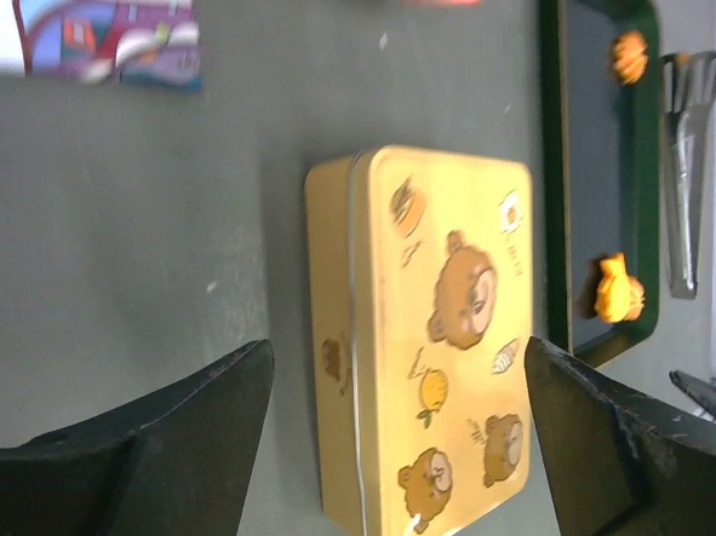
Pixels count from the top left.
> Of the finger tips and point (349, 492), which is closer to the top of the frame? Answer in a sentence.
The finger tips are nearer the top of the frame than point (349, 492).
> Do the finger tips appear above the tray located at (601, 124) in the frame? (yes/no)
No.
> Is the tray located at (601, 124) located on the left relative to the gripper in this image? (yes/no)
No
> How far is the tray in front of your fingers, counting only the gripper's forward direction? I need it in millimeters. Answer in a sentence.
Projected onto the approach axis, the distance from the fingertips to the tray comes to 301 mm.
